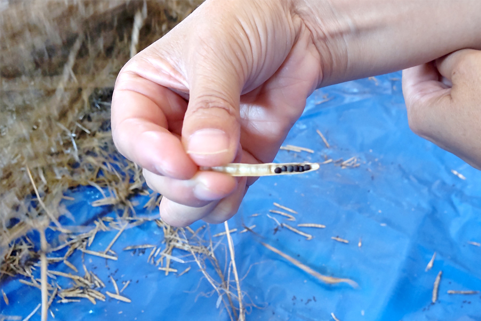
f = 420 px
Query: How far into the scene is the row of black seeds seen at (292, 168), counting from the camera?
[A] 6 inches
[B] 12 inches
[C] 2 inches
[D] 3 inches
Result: A
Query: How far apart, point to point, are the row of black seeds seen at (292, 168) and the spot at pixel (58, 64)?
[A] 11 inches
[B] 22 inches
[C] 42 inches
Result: A
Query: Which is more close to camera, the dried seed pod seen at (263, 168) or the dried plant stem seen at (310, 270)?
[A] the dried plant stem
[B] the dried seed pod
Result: B
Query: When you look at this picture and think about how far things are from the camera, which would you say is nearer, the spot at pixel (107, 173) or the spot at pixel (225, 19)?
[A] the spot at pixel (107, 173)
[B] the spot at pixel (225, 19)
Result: B
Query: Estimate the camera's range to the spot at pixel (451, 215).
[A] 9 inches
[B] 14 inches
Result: B
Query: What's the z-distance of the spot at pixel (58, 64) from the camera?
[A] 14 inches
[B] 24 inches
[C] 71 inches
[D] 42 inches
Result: A
